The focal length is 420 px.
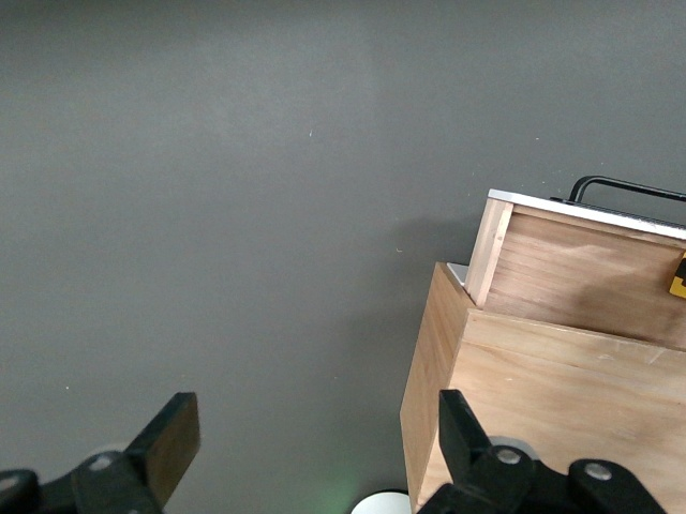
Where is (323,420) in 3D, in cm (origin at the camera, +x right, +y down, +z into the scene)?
(-3.8, 25.9, 67.5)

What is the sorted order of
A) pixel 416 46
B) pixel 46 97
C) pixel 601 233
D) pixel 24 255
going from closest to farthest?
pixel 601 233 → pixel 416 46 → pixel 46 97 → pixel 24 255

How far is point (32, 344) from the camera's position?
671mm

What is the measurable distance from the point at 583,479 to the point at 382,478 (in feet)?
2.223

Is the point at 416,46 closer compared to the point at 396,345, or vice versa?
the point at 416,46

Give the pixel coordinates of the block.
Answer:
(679,280)

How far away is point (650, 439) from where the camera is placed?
0.419m

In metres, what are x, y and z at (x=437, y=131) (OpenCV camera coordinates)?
(0.123, -0.176, 0.559)

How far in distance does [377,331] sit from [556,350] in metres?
0.280

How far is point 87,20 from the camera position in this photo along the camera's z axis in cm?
54.9

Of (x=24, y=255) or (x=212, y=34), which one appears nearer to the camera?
(x=212, y=34)

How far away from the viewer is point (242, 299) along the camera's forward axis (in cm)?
63.2

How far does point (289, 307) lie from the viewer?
631 mm

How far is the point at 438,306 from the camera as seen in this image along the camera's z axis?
1.732 ft

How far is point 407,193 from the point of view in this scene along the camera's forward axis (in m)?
0.581

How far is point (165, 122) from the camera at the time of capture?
57.5 cm

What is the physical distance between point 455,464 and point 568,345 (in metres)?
0.323

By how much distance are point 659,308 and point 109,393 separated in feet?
2.623
